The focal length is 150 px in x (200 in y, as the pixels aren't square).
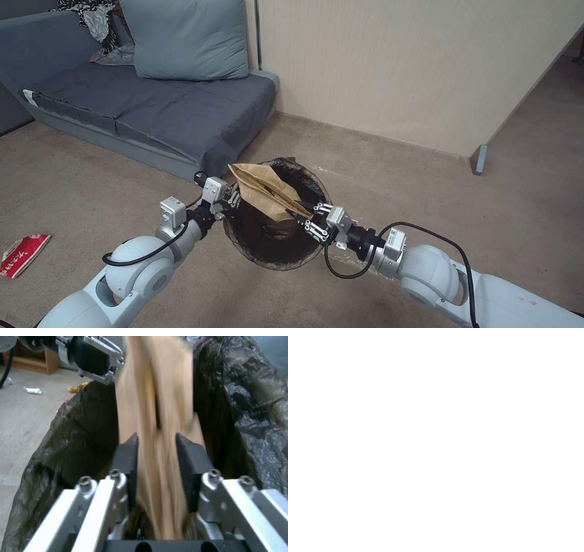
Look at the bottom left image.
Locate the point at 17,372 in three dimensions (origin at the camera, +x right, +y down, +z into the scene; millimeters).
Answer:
(-1143, -485, 1316)

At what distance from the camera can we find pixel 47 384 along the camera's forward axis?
4.118 feet

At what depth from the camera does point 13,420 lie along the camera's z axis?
807 millimetres

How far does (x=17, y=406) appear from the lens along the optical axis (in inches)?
35.83

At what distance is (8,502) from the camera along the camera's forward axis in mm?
489

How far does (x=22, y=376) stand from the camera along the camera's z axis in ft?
4.13

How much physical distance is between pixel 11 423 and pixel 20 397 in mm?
303

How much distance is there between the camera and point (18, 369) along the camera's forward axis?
1361 millimetres

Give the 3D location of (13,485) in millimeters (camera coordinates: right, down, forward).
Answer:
(-483, 115, 536)

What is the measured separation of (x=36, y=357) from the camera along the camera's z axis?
4.762 ft

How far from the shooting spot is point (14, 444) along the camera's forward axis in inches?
26.70

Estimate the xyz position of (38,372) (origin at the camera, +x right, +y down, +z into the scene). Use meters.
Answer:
(-1.021, -0.513, 1.400)

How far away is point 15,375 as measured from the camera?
4.067ft
